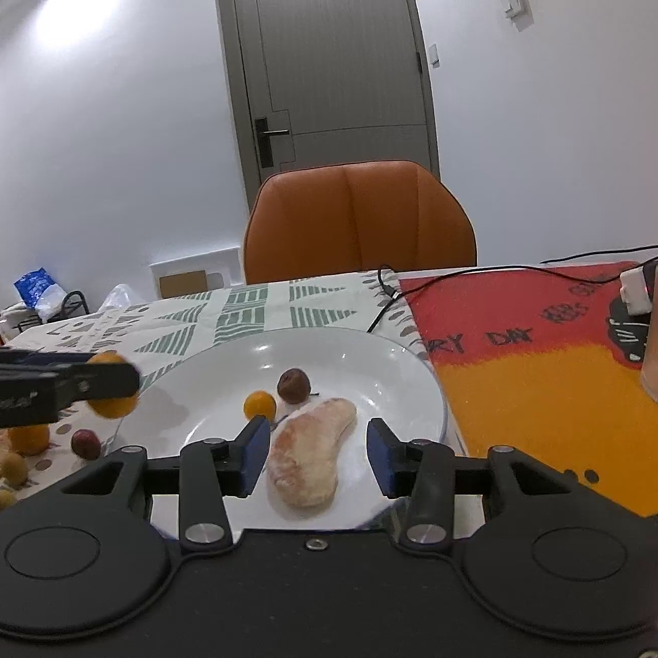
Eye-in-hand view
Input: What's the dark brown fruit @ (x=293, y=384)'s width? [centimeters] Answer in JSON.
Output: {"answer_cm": 2.4}
